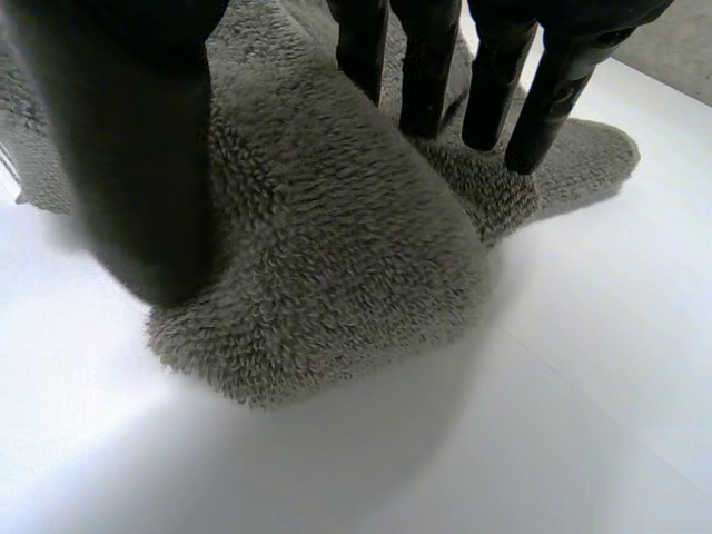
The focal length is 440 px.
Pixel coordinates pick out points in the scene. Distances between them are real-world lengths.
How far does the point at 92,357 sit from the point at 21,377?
0.025m

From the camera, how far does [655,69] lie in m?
0.536

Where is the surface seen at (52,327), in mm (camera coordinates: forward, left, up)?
(181, 125, -27)

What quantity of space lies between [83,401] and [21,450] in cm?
2.4

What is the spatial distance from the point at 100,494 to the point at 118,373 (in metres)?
0.044

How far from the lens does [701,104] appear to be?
1.599 ft

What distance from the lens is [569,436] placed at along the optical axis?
19.9cm

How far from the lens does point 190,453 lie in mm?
165

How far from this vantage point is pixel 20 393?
0.544ft

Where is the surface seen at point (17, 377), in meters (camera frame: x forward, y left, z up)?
(0.169, 0.130, -0.045)

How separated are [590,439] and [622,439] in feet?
0.056

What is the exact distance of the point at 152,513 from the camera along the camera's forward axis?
0.487 feet

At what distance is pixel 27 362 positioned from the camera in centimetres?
17.2

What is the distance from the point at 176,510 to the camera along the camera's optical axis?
5.91 inches

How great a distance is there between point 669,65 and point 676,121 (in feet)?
0.463

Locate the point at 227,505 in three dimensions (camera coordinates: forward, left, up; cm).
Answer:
(15.7, 4.5, -8.8)

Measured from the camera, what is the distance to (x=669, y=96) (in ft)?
1.580
